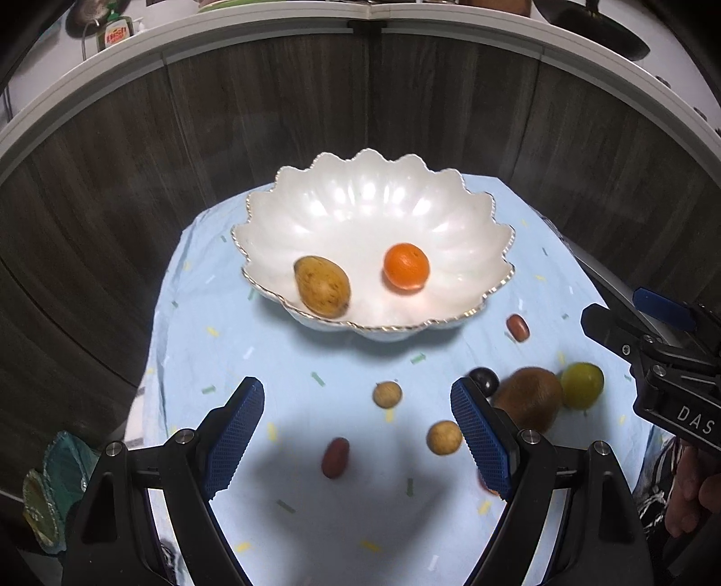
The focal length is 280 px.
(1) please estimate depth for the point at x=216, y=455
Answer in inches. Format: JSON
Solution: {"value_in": 2.6}
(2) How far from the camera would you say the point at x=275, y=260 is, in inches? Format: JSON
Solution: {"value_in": 11.0}
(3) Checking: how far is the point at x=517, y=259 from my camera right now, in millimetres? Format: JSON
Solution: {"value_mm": 310}
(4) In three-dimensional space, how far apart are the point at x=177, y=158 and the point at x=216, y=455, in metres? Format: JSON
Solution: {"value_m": 0.476}
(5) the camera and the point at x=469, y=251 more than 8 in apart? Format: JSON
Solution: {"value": true}
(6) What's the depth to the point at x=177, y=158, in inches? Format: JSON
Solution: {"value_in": 13.5}
